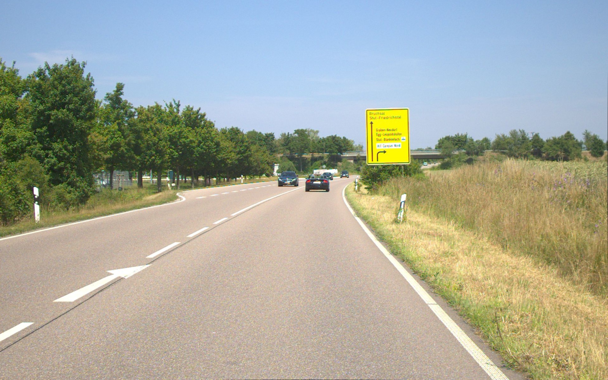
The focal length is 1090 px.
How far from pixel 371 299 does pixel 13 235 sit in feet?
13.9

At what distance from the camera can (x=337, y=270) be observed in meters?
16.6

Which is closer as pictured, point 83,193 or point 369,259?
point 369,259

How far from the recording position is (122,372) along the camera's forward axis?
8.24m

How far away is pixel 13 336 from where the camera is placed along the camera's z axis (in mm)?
9826

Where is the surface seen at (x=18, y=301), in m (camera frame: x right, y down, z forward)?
(-3.24, 1.32, 12.41)

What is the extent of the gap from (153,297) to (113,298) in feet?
1.55

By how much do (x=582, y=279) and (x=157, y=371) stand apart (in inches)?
353

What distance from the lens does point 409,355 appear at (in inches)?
355

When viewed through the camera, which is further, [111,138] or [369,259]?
[111,138]

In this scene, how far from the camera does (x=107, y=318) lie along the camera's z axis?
11.1 meters

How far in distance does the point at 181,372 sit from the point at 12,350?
68.9 inches

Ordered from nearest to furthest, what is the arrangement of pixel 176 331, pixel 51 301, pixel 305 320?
pixel 176 331
pixel 305 320
pixel 51 301

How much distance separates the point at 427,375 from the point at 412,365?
0.97 feet

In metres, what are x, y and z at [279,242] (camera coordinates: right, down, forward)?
(-0.47, 1.18, 22.79)

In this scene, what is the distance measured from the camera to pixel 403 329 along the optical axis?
415 inches

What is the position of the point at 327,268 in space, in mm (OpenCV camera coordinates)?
(402, 1277, 17003)

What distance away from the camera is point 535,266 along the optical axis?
18.4 meters

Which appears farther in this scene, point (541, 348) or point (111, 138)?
point (111, 138)

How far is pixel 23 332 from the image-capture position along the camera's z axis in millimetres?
10096

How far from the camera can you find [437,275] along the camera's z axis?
49.9ft

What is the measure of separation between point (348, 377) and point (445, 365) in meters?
0.91

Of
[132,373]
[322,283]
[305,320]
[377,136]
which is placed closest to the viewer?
[132,373]
